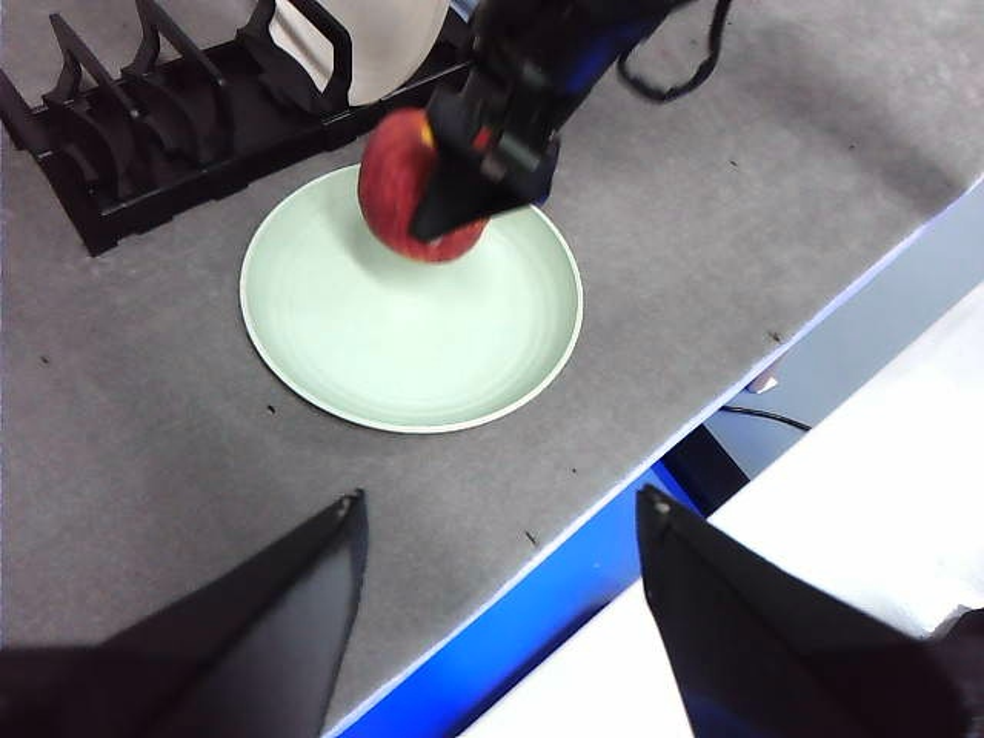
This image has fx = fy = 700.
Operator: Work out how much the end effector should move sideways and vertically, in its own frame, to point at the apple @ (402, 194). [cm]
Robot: 5.3 centimeters to the left and 3.0 centimeters up
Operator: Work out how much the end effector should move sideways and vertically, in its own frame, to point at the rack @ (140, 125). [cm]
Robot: 20.4 centimeters to the left and 6.3 centimeters up
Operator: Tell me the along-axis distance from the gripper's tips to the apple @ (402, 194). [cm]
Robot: 26.0 centimeters
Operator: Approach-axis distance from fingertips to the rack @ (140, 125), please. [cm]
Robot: 30.3 centimeters
